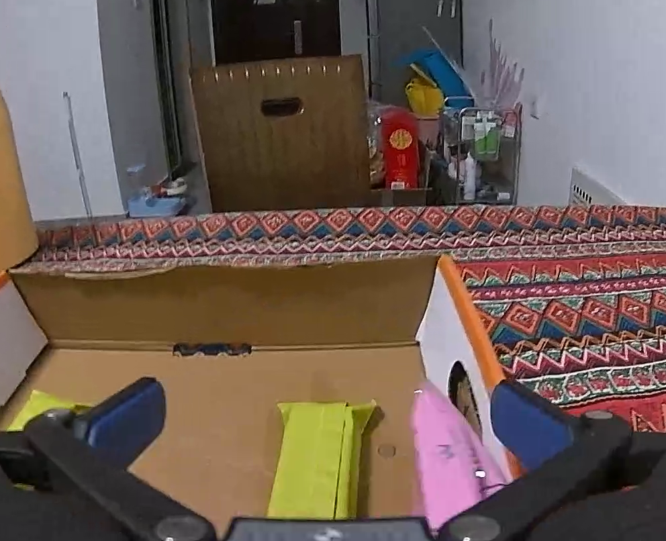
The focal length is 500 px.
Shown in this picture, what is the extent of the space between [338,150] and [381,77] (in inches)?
75.68

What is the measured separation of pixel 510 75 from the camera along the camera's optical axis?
75.14 inches

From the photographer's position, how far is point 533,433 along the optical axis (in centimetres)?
10.8

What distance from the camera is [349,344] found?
0.349 m

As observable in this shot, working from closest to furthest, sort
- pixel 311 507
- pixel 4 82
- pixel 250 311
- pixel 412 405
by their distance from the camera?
pixel 311 507, pixel 412 405, pixel 250 311, pixel 4 82

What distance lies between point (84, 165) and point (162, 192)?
0.517 meters

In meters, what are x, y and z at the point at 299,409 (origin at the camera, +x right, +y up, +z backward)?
(-0.018, -0.076, -0.266)

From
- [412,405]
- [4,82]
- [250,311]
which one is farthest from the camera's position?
[4,82]

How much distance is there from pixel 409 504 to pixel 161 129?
351.8 cm

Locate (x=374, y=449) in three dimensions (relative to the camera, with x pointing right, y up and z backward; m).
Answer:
(0.023, -0.099, -0.265)

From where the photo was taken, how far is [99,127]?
8.216ft

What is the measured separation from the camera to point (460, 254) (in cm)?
48.3

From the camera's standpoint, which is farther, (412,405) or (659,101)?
(659,101)

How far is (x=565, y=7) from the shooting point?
1293 millimetres

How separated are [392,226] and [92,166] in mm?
2572

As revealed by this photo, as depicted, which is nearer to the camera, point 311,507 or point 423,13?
point 311,507

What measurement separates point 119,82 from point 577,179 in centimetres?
247.8

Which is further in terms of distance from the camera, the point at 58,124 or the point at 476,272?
the point at 58,124

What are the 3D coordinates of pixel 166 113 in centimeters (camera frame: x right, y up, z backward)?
(-121.7, 114.6, -339.8)

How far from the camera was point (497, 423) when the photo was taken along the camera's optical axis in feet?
0.420

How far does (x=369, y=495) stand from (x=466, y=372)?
0.080m

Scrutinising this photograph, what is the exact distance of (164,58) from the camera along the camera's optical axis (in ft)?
10.872

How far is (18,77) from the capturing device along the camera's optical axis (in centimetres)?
234.8
